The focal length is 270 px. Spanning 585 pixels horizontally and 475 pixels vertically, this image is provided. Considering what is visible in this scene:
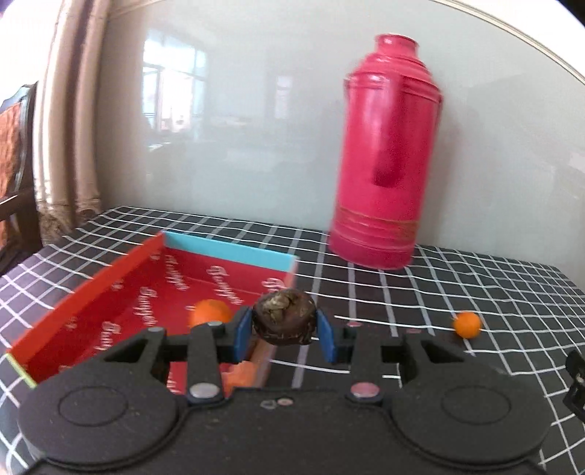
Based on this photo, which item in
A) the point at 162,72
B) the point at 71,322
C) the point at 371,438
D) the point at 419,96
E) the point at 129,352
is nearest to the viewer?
the point at 371,438

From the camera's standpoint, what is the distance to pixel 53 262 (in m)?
0.300

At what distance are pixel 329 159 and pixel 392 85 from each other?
224mm

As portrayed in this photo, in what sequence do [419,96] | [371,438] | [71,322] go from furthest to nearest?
[419,96]
[71,322]
[371,438]

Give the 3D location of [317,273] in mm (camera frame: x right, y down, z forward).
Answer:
(43, 34, 358)

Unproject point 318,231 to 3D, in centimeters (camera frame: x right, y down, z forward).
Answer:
(6.1, -3.1, 49.6)

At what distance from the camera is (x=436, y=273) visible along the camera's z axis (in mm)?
375

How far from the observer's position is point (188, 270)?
1.012 ft

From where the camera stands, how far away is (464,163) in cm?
42.4

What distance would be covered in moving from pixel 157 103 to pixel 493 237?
783 millimetres

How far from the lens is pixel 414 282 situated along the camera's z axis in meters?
0.350

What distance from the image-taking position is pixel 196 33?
1.348ft

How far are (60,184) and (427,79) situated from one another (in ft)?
2.356

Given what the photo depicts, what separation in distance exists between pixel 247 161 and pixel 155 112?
0.247 metres

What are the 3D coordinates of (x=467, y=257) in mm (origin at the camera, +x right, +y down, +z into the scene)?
(352, 19, 441)

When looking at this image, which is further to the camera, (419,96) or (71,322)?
(419,96)

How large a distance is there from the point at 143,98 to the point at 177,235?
16.36 inches

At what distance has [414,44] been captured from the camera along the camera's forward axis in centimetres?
28.4

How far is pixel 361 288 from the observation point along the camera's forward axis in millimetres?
330

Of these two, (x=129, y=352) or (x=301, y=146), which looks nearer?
(x=129, y=352)

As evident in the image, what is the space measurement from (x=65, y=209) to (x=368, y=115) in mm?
634

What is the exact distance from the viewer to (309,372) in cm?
20.8

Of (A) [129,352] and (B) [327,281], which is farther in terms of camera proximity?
(B) [327,281]
